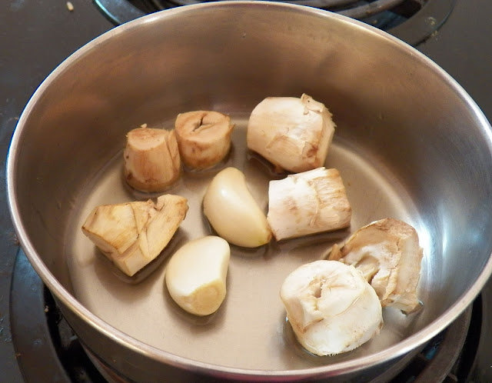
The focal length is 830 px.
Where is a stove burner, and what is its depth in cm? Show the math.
Pixel: (75, 366)
Opposite edges: (14, 331), (475, 354)
Size in pixels = sqrt((475 - 14)**2 + (354 - 331)**2) = 462 px
True size ~ 17.5 cm
Distance from the camera = focal length * true size / size in pixels = 830 * 17.5 / 462 = 31.4 cm
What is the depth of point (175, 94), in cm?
39.5
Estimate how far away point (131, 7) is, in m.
0.40
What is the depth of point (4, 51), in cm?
40.0
